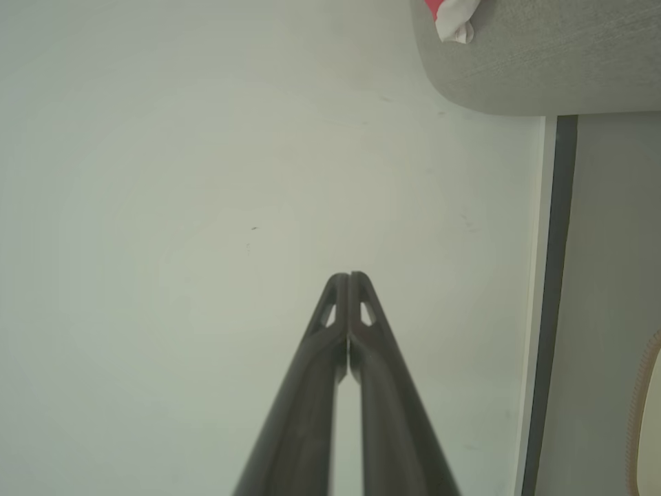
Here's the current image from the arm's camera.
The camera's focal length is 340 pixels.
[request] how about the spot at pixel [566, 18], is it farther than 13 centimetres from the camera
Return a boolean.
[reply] true
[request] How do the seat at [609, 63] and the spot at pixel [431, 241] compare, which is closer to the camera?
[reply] the seat at [609, 63]
